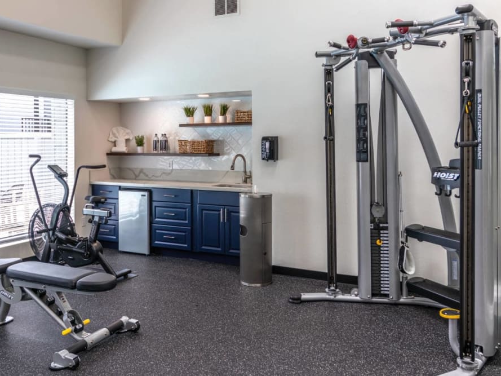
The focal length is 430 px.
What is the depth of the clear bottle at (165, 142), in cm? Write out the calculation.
Edge pixels: (164, 133), (164, 152)
Physical size ≈ 26.7 cm
Apparent size = 152 - 133 = 19 px
Distance from the camera = focal length · physical size / apparent size = 430 · 26.7 / 19 = 604.3 cm
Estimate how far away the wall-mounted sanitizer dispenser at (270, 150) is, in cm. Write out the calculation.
Edge pixels: (269, 136), (269, 161)
Physical size ≈ 26.8 cm
Apparent size = 161 - 136 = 25 px
Distance from the camera = focal length · physical size / apparent size = 430 · 26.8 / 25 = 461.0 cm
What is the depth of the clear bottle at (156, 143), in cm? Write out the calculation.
Edge pixels: (155, 133), (155, 152)
Physical size ≈ 26.4 cm
Apparent size = 152 - 133 = 19 px
Distance from the camera = focal length · physical size / apparent size = 430 · 26.4 / 19 = 597.5 cm
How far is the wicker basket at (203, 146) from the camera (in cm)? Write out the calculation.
Edge pixels: (190, 146), (214, 146)
Physical size ≈ 31.6 cm
Apparent size = 214 - 190 = 24 px
Distance from the camera = focal length · physical size / apparent size = 430 · 31.6 / 24 = 566.2 cm
